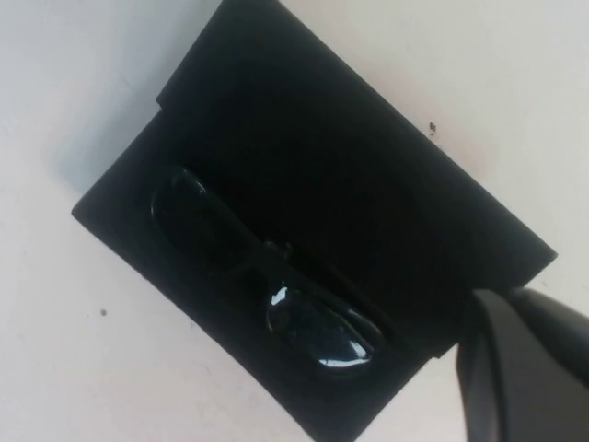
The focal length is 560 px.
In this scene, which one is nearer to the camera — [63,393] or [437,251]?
[437,251]

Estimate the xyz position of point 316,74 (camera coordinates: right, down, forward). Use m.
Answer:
(0.010, -0.068, 0.238)

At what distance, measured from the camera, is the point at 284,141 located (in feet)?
0.815

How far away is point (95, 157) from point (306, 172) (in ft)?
0.409

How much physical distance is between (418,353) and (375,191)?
7.5 centimetres

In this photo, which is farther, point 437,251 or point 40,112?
point 40,112

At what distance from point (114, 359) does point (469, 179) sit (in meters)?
0.203

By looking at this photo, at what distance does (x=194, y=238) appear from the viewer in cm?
26.1

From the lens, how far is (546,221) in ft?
0.910

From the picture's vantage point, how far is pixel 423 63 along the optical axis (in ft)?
0.930

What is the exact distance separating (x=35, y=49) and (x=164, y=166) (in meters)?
0.112

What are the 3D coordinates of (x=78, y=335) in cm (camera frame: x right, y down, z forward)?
(-11.5, 5.5, 30.3)

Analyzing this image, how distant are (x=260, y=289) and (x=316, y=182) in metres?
0.056

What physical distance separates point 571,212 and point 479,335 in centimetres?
20.1

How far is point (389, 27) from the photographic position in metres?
0.285

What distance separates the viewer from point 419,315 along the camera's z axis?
24.6 cm

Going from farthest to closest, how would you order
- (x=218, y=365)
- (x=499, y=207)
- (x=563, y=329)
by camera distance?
(x=218, y=365) → (x=499, y=207) → (x=563, y=329)

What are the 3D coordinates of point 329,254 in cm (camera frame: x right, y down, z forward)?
(1.7, 1.0, 25.3)

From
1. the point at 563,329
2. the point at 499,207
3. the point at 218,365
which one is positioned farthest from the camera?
the point at 218,365

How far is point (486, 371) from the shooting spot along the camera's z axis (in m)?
0.100

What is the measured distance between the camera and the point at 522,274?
22.9 cm

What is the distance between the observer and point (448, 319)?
243 millimetres
